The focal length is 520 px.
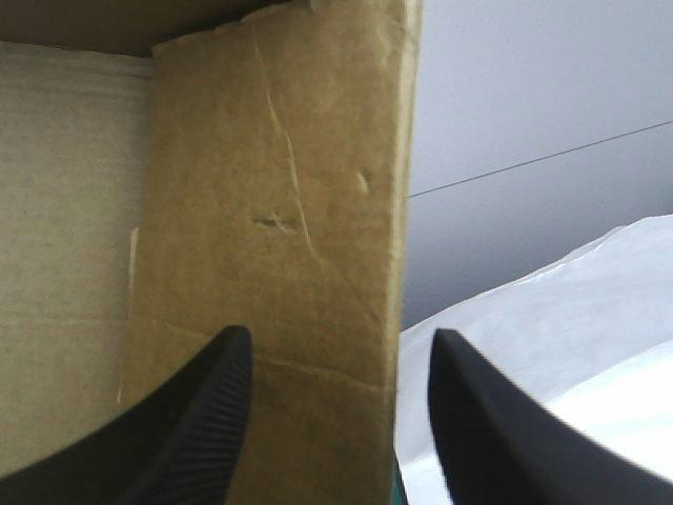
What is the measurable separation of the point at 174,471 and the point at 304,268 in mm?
61

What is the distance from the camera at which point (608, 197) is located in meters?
0.404

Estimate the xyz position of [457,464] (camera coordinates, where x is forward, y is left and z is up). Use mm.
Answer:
(100, -23, -45)

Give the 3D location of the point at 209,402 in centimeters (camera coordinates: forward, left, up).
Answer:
(8.8, 2.1, -2.9)

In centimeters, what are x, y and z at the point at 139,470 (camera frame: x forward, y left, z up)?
(6.5, 2.4, -3.0)

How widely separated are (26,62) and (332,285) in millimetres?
138

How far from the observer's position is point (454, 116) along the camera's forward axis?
0.372 meters

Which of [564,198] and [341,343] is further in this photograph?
[564,198]

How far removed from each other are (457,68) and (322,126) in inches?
11.03

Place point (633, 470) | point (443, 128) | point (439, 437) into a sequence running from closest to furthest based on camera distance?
1. point (633, 470)
2. point (439, 437)
3. point (443, 128)

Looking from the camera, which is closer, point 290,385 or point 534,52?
point 290,385

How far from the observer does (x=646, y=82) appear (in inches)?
16.07

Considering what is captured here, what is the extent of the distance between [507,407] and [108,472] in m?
0.060

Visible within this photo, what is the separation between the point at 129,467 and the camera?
66 millimetres

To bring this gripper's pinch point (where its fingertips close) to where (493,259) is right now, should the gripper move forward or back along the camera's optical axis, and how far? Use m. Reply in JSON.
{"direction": "forward", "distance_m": 0.262}

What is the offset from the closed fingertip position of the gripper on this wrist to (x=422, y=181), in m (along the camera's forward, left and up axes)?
(0.244, -0.060, 0.065)

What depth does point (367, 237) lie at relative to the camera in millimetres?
112

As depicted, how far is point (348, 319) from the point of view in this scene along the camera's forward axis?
4.54 inches

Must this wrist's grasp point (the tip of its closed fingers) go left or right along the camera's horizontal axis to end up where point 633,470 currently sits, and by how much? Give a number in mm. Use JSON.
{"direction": "right", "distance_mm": 38}

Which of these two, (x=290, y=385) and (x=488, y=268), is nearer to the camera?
(x=290, y=385)

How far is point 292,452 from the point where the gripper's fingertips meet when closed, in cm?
2.5

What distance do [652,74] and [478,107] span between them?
0.497 feet

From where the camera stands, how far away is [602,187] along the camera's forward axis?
40.2 centimetres

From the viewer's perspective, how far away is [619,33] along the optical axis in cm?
40.0

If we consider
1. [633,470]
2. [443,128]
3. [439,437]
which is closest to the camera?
[633,470]

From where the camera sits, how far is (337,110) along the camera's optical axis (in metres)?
0.118

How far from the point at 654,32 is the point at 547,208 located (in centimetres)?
16.5
